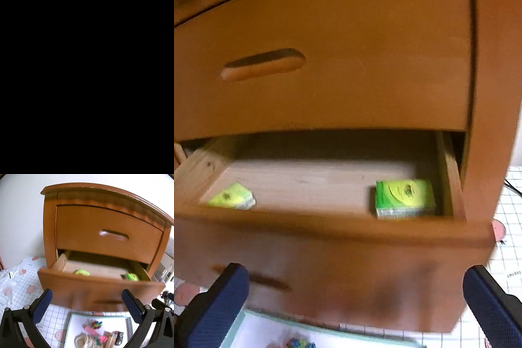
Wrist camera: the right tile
Looking through the camera, the drawer at pixel (315, 254) is about 160 mm away.
Point (456, 55) has a depth from the camera of 181 mm.
Comparing how far point (391, 23) and point (520, 275) are from the camera, the nearer is point (391, 23).
